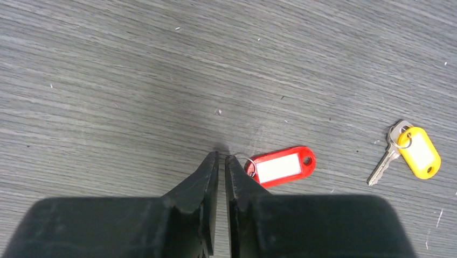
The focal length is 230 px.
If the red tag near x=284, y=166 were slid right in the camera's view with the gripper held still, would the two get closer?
No.
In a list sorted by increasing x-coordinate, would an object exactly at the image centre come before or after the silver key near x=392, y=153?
Before.
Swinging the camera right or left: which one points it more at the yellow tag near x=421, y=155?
Right.
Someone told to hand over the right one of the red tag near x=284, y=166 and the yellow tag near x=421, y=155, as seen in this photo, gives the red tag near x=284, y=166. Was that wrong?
Yes.
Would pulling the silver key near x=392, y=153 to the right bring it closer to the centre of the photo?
No.
